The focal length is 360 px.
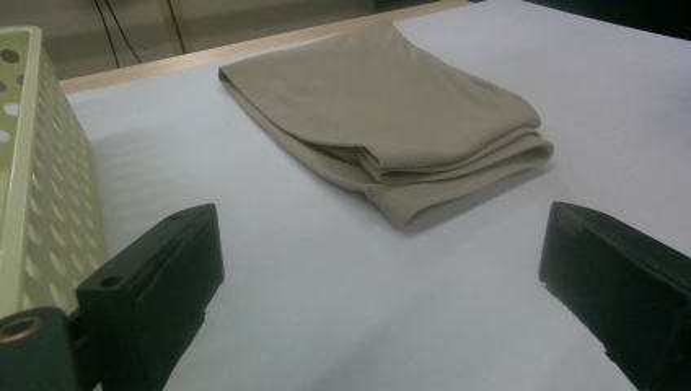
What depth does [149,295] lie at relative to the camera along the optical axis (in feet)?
0.210

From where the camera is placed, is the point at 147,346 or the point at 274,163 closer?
the point at 147,346

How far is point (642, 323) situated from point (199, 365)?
0.494ft

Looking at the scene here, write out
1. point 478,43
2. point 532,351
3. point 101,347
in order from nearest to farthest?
point 101,347 → point 532,351 → point 478,43

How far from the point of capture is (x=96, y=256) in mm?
168

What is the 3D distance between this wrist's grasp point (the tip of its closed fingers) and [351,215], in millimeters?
100

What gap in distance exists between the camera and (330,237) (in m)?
0.200

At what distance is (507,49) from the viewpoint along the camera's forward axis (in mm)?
411

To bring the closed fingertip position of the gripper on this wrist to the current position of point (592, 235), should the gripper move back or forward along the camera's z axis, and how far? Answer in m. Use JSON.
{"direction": "back", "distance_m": 0.038}

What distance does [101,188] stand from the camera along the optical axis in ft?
0.761

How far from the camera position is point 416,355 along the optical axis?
15.2 cm

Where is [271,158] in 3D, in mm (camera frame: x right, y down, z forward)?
(-54, -27, 254)

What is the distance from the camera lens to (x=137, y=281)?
0.062m

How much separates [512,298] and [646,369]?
0.367 feet

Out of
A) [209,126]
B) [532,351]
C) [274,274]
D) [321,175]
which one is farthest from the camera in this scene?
[209,126]

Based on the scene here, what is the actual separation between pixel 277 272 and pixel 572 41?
0.463 metres

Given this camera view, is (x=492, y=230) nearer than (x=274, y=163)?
Yes

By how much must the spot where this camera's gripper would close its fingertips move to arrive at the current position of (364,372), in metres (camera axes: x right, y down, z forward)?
(-0.002, 0.066, 0.033)

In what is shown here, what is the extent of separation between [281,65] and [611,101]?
305 mm

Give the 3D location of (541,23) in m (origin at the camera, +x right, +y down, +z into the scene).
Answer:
(0.270, -0.237, 0.483)

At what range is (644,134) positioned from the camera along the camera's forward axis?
0.921 ft

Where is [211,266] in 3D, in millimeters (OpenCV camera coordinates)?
(-34, 18, 88)

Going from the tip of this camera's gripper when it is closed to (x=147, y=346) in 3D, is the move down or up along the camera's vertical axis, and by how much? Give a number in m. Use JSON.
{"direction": "down", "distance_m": 0.020}

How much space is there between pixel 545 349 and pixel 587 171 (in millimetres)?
149

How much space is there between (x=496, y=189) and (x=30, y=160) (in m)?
0.235

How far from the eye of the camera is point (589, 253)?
0.076 metres

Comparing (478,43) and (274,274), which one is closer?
(274,274)
